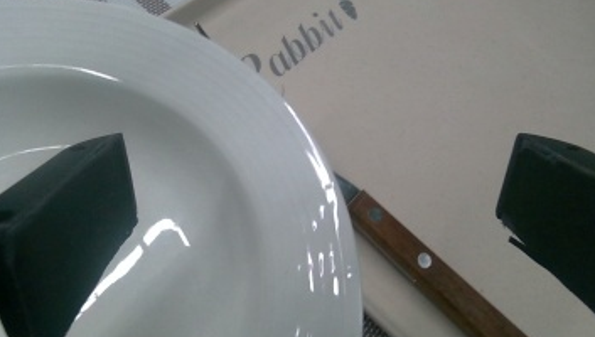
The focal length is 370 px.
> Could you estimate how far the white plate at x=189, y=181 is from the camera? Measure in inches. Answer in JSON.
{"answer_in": 5.7}
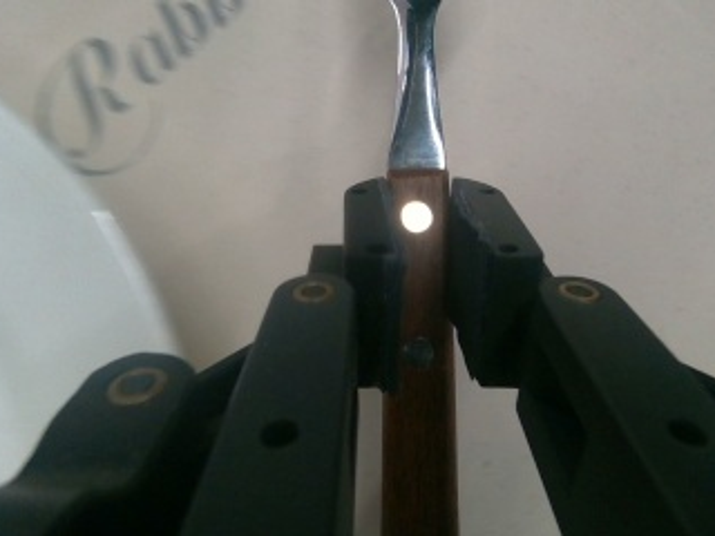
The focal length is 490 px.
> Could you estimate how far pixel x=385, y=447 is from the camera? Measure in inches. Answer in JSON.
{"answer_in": 3.8}
